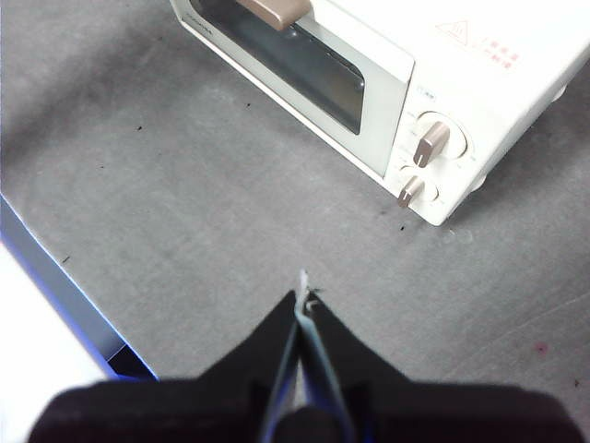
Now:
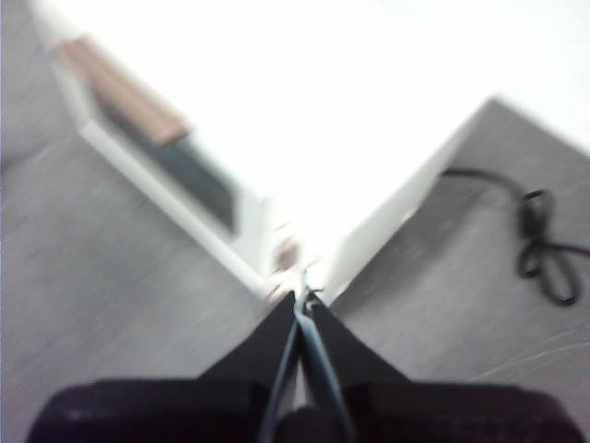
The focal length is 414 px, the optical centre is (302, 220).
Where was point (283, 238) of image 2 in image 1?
[429, 124]
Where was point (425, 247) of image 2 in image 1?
[574, 132]
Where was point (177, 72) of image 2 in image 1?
out of view
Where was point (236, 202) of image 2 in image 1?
[369, 86]
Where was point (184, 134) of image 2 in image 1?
[311, 6]
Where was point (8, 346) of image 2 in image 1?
[151, 242]
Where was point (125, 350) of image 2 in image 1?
[255, 245]
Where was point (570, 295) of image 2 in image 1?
out of view
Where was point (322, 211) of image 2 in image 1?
[489, 86]
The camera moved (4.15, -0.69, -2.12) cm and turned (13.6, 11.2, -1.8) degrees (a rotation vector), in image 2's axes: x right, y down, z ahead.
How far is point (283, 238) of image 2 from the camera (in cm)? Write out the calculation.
Match in image 1: (429, 124)
Lens distortion: small
Without the rotation = (429, 124) rotated by (-13.6, -11.2, 1.8) degrees = (343, 228)
Disparity in x = 343 - 283 = 60 px
Pixels from centre = 343 - 302 = 41 px
Depth = (focal length × move right - pixels from centre × move ahead) / disparity = (414 × 4.15 - 41 × (-2.12)) / 60 = (1718.1 - (-86.92)) / 60 = 1805.02 / 60 = 30.1 cm
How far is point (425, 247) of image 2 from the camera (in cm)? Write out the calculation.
Match in image 1: (574, 132)
Lens distortion: small
Without the rotation = (574, 132) rotated by (-13.6, -11.2, 1.8) degrees = (467, 242)
Disparity in x = 467 - 425 = 42 px
Pixels from centre = 467 - 302 = 165 px
Depth = (focal length × move right - pixels from centre × move ahead) / disparity = (414 × 4.15 - 165 × (-2.12)) / 42 = (1718.1 - (-349.8)) / 42 = 2067.9 / 42 = 49.2 cm
